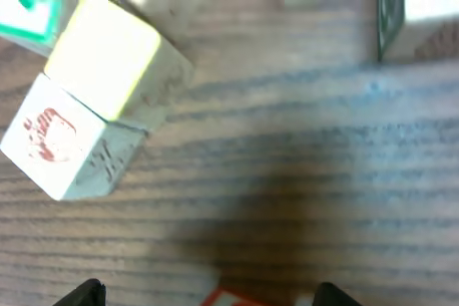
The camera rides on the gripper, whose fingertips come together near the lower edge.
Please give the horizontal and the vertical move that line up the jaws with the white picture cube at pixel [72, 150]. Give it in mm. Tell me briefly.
Roughly 46 mm left and 37 mm up.
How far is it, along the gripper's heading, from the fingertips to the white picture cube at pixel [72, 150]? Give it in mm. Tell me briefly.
Close to 25 mm.
